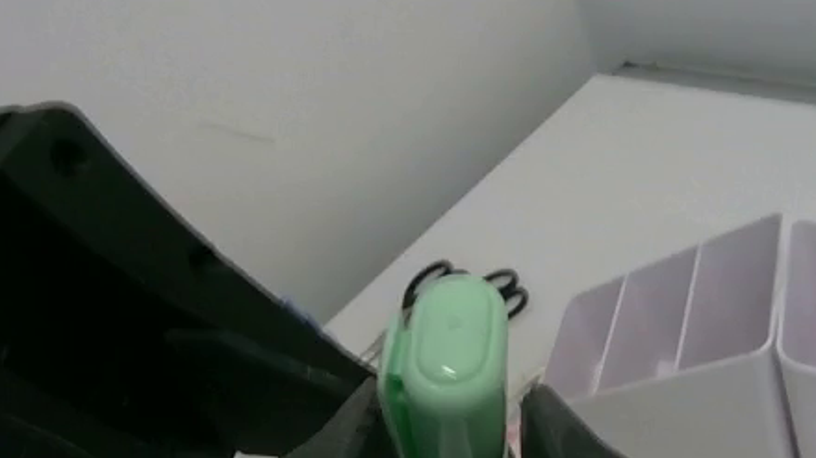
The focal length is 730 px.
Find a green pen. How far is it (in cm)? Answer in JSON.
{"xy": [442, 375], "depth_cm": 10.4}
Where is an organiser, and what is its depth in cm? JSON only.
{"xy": [709, 408], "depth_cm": 37.3}
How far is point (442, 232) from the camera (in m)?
0.725
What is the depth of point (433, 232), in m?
0.732
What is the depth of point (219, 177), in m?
0.684
